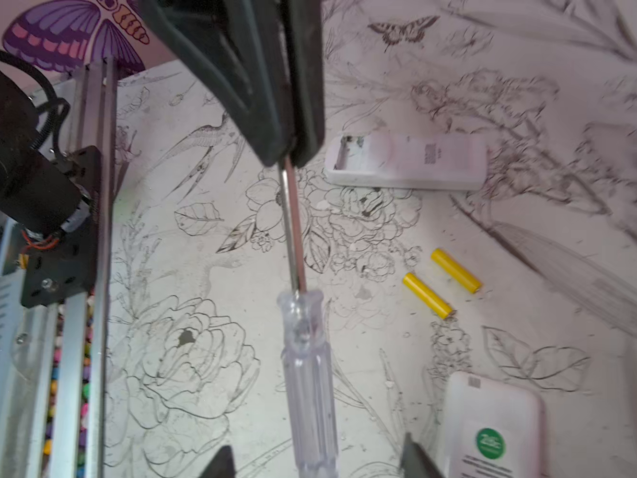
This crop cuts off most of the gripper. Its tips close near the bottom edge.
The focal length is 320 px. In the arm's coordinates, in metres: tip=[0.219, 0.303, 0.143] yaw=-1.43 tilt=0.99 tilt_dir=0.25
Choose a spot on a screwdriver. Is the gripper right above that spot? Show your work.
Screwdriver: pixel (309, 389)
Where the gripper would land: (326, 467)
Gap right in the picture ≈ -0.002 m
Gap up in the picture ≈ 0.021 m
Picture right, in the arm's axes = (cos(yaw), sin(yaw)) = (cos(-1.43), sin(-1.43)) = (0.140, -0.990)
Picture up, in the arm's axes = (-sin(yaw), cos(yaw)) = (0.990, 0.140)
Move = gap right · picture right + gap up · picture up = -0.002 · (0.140, -0.990) + 0.021 · (0.990, 0.140) = (0.021, 0.005) m
Goal = tip + move = (0.219, 0.303) + (0.021, 0.005) = (0.240, 0.308) m
Length of the move = √(0.021² + 0.005²) = 0.022 m
Lined up (within 0.02 m)? 0.022 ≥ 0.02, so no
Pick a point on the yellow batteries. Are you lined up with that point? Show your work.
Yellow batteries: pixel (428, 295)
Where the gripper would land: (326, 467)
Gap right in the picture ≈ 0.067 m
Gap up in the picture ≈ 0.109 m
Picture right, in the arm's axes = (cos(yaw), sin(yaw)) = (cos(-1.43), sin(-1.43)) = (0.140, -0.990)
Picture up, in the arm's axes = (-sin(yaw), cos(yaw)) = (0.990, 0.140)
Move = gap right · picture right + gap up · picture up = 0.067 · (0.140, -0.990) + 0.109 · (0.990, 0.140) = (0.117, -0.051) m
Goal = tip + move = (0.219, 0.303) + (0.117, -0.051) = (0.336, 0.252) m
Length of the move = √(0.117² + (-0.051)²) = 0.128 m
Lined up (within 0.02 m)? 0.128 ≥ 0.02, so no
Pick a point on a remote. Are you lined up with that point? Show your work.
Remote: pixel (492, 448)
Where the gripper would land: (326, 467)
Gap right in the picture ≈ 0.085 m
Gap up in the picture ≈ 0.010 m
Picture right, in the arm's axes = (cos(yaw), sin(yaw)) = (cos(-1.43), sin(-1.43)) = (0.140, -0.990)
Picture up, in the arm's axes = (-sin(yaw), cos(yaw)) = (0.990, 0.140)
Move = gap right · picture right + gap up · picture up = 0.085 · (0.140, -0.990) + 0.010 · (0.990, 0.140) = (0.022, -0.083) m
Goal = tip + move = (0.219, 0.303) + (0.022, -0.083) = (0.241, 0.220) m
Length of the move = √(0.022² + (-0.083)²) = 0.086 m
Lined up (within 0.02 m)? 0.086 ≥ 0.02, so no
